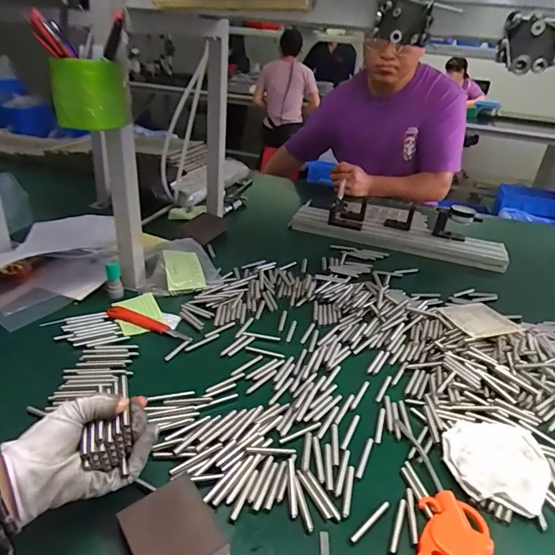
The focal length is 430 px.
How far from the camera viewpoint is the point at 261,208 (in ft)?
3.818

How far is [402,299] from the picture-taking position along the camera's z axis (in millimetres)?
777

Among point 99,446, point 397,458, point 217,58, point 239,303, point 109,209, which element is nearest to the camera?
point 99,446

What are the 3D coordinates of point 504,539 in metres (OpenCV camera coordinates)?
(0.216, 0.250, 0.411)

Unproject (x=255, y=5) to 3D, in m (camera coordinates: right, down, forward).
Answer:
(-0.025, -0.313, 0.497)

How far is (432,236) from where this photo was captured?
3.314 ft

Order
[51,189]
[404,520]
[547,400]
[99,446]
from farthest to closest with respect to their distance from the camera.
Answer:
[51,189] → [547,400] → [404,520] → [99,446]

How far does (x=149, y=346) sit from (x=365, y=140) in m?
1.137

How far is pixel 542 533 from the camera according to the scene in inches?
16.50

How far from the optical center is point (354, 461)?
0.470 metres

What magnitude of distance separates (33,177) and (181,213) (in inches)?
17.86

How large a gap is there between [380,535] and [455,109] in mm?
1231

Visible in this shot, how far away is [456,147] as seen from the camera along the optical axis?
134.6 centimetres

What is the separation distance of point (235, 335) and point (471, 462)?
0.351 metres

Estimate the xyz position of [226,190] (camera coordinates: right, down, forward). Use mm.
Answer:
(-146, -248, 1235)

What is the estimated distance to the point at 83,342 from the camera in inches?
24.25

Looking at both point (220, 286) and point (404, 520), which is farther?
point (220, 286)

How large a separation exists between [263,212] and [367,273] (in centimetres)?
38.3

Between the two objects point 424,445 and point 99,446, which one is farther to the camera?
point 424,445

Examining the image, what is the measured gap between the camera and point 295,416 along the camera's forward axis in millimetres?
519

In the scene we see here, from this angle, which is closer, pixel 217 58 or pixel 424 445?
pixel 424 445

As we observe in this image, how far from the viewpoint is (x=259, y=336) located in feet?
2.170

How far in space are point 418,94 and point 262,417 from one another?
1.181 metres
